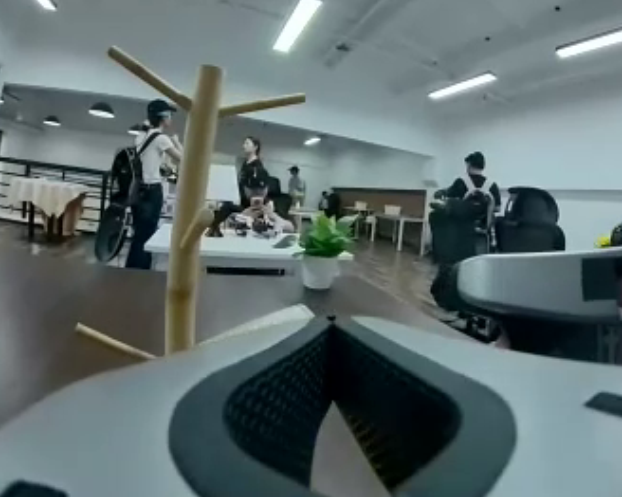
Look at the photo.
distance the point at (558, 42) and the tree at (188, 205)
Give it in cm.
About 473.7 cm, straight-line.

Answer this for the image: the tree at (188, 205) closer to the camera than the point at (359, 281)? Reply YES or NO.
YES

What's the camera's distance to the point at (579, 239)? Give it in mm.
Maybe 3498 mm.

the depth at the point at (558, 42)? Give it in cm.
Depth: 237.0 cm.

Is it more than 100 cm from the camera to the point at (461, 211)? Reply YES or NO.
YES

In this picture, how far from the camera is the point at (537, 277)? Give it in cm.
10.1 cm from the camera.

